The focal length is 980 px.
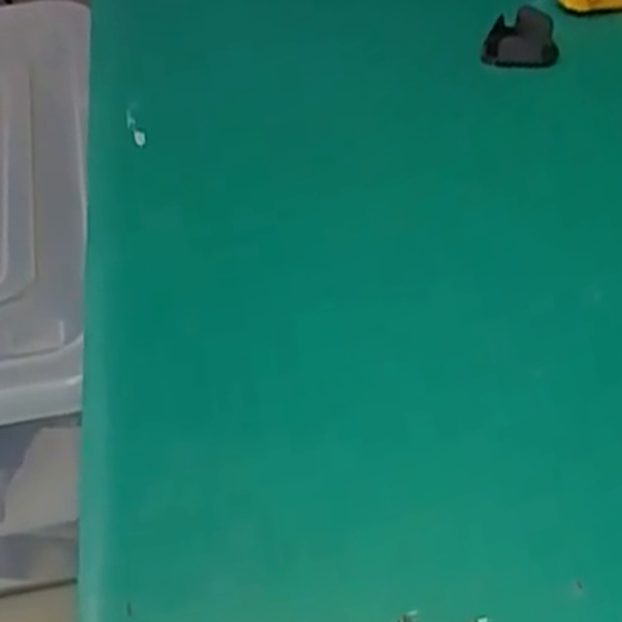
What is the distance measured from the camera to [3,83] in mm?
1134

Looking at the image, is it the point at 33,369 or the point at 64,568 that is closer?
the point at 33,369

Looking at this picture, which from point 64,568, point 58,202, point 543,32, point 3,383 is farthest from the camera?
point 64,568

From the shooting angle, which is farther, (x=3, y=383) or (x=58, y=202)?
(x=58, y=202)

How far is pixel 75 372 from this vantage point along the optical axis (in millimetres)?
848

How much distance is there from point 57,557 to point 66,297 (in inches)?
15.46

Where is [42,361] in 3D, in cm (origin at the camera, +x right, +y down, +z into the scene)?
(-23.2, 4.4, 85.5)

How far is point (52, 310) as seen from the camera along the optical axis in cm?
87.2

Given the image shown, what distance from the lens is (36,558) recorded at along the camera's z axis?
1110 millimetres

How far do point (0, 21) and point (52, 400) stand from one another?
23.34 inches

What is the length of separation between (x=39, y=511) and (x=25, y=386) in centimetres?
26.8

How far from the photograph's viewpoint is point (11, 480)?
3.422ft

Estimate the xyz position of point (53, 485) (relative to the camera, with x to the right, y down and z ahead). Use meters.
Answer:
(-0.273, 0.185, 1.049)

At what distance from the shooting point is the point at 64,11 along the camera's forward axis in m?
1.177

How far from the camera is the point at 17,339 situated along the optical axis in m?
0.861

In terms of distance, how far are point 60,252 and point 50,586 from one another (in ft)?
1.491

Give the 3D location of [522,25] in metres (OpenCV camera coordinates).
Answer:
(0.117, -0.157, 0.543)

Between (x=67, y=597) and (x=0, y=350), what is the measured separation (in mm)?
419

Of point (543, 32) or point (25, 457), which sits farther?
point (25, 457)

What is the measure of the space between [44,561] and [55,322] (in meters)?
0.376

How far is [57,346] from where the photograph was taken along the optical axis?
33.84 inches

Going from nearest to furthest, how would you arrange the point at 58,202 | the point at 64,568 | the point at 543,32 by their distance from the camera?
1. the point at 543,32
2. the point at 58,202
3. the point at 64,568

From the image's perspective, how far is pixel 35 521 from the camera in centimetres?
105.3
